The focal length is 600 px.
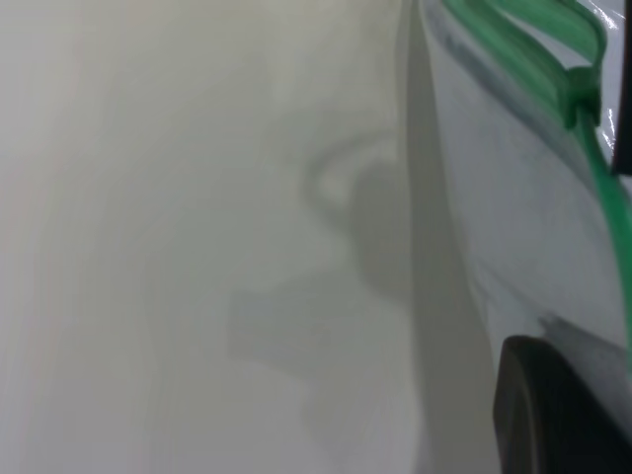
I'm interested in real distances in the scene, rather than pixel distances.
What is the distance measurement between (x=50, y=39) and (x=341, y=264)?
0.21 m

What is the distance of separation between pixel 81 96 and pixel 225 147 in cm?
8.5

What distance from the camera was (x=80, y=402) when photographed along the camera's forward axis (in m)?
0.25

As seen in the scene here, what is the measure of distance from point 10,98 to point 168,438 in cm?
19.9

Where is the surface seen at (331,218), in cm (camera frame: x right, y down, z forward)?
(0.4, -1.1, 26.9)

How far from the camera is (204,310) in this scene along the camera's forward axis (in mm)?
256

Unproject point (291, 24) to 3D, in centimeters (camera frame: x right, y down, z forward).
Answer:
(-1.6, -11.6, 32.0)

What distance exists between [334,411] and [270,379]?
2.8cm

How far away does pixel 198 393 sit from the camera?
9.53 inches

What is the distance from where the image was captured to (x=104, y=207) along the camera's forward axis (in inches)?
11.11

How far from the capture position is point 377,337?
24.6 cm

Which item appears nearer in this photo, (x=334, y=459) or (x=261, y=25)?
(x=334, y=459)

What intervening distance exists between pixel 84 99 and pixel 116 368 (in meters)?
0.14

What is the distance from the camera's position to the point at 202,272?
0.864 feet

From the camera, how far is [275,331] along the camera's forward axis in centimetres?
24.9

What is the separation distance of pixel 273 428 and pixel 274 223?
0.09 m

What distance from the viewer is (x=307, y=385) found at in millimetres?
238

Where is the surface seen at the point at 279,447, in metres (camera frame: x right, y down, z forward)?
(-0.016, 0.077, 0.230)

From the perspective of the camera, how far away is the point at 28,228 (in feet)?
0.93
